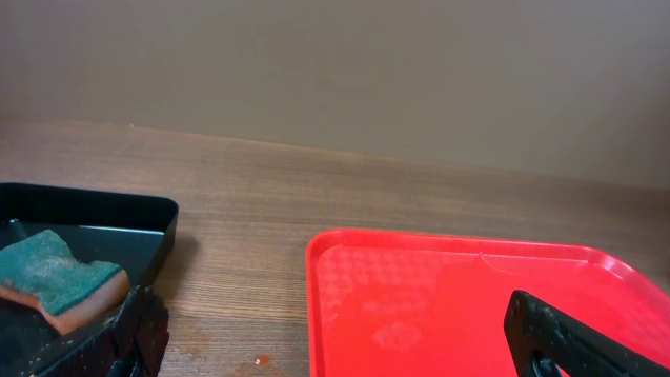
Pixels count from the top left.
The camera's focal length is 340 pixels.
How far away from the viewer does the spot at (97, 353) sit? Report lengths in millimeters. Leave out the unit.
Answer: 66
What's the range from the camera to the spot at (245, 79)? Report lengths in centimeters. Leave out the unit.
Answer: 54.9
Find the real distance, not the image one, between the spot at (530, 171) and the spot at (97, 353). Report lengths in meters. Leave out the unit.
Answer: 0.755
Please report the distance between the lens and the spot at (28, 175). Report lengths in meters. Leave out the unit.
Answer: 0.408
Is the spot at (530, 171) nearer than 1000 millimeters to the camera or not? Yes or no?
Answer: Yes
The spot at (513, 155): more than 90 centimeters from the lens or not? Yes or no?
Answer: No
